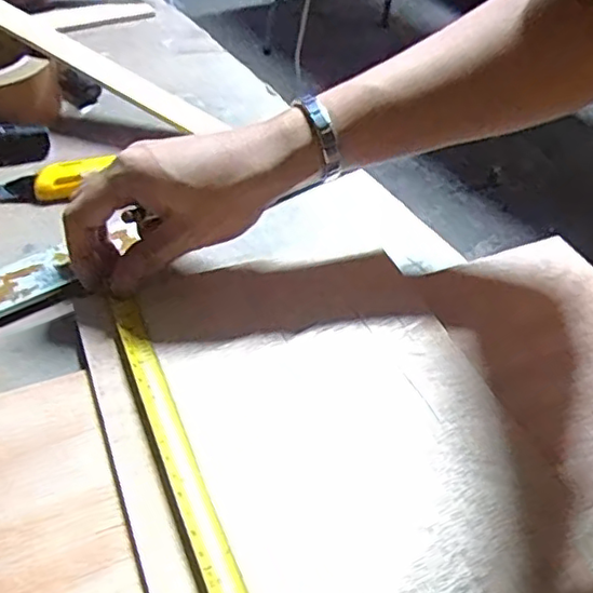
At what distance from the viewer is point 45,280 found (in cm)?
40.0

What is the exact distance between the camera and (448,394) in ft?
1.19

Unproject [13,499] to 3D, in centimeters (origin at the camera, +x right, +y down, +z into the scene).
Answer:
(-13.1, 9.4, 30.2)

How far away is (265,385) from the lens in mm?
360

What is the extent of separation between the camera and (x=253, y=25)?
7.892ft

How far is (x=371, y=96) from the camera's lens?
37.0cm

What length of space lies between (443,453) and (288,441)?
7.8 centimetres

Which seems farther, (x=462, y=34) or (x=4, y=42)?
(x=4, y=42)

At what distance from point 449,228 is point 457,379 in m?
1.37

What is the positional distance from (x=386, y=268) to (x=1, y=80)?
320mm

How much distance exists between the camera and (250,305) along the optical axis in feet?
1.30

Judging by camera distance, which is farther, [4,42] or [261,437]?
[4,42]

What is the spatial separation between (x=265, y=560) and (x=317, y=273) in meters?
0.18

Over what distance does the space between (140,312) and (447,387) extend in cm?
17.8

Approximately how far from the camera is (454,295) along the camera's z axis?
0.42m

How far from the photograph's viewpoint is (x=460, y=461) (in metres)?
0.34

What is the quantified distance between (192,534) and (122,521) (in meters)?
0.04

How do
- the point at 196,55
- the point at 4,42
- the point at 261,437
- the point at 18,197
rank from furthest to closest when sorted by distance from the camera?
the point at 196,55, the point at 4,42, the point at 18,197, the point at 261,437

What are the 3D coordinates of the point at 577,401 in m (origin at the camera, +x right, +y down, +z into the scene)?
(0.157, 0.059, 0.377)

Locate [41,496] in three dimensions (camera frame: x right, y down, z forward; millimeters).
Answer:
(-119, 93, 304)

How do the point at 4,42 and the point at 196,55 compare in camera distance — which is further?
the point at 196,55

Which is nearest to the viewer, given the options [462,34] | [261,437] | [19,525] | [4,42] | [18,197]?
[19,525]

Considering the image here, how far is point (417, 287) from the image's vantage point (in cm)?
42.2
